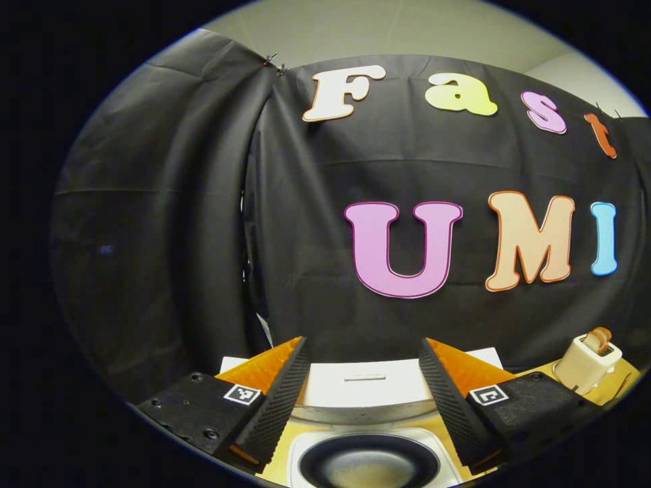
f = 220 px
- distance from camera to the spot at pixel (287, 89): 63.0 cm
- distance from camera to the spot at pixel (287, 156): 59.9 cm
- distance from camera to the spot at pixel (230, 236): 54.6 cm
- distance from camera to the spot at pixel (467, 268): 45.1 cm
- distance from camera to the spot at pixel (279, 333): 62.5 cm
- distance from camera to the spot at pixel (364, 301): 54.0 cm
